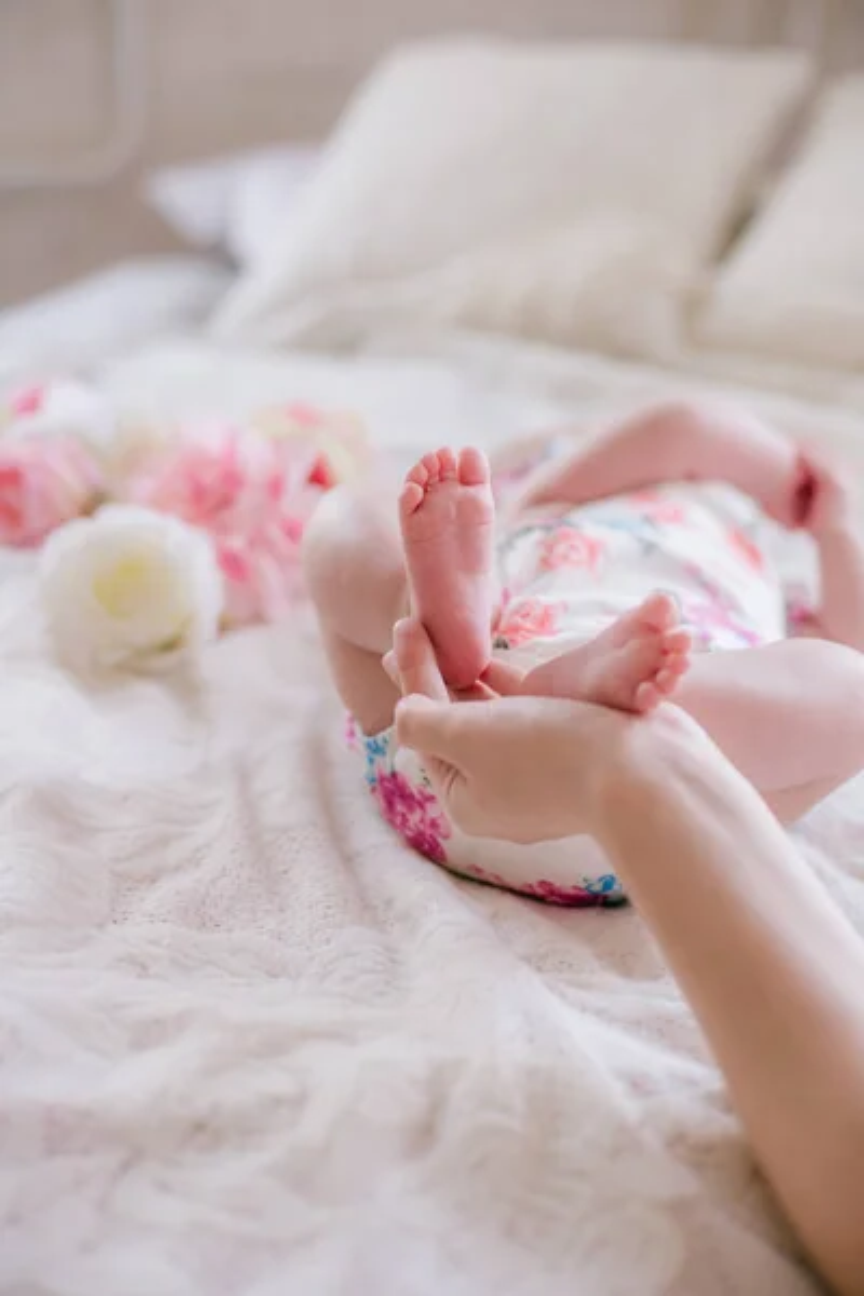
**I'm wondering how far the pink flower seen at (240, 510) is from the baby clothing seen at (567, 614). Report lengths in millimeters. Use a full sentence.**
The vector from the baby clothing seen at (567, 614) to the pink flower seen at (240, 510) has a length of 227 millimeters.

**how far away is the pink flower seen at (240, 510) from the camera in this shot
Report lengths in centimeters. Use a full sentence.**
From where the picture was taken, the pink flower seen at (240, 510) is about 103.0 centimeters away.

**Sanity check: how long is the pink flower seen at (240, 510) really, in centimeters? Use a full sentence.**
The maximum extent of the pink flower seen at (240, 510) is roughly 9.9 centimeters.

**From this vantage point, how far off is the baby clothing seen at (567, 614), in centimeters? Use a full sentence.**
The camera is separated from the baby clothing seen at (567, 614) by 87.4 centimeters.

